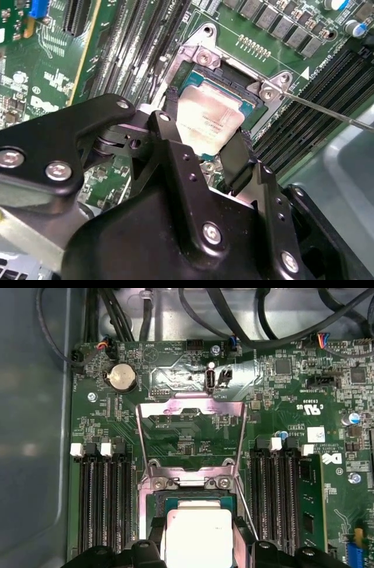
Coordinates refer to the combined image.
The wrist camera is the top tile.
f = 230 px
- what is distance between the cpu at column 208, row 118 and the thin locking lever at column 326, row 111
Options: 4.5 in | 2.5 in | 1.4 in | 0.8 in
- 2.5 in
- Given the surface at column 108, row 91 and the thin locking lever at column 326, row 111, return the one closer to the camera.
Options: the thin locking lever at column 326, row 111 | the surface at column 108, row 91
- the thin locking lever at column 326, row 111
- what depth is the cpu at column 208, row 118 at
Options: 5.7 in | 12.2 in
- 5.7 in
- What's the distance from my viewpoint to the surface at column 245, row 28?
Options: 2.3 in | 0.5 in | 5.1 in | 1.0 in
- 5.1 in
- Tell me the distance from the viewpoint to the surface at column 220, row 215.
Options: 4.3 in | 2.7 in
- 2.7 in
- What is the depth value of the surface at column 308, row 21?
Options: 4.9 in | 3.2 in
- 4.9 in
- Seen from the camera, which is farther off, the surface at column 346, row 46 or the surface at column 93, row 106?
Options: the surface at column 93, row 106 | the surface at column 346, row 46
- the surface at column 346, row 46
